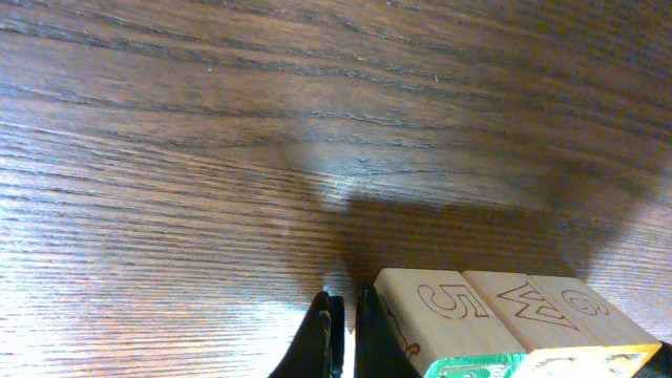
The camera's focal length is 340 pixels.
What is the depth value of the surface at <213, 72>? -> 0.064 m
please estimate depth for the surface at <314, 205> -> 0.084 m
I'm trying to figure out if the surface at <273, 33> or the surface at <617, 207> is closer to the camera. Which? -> the surface at <273, 33>
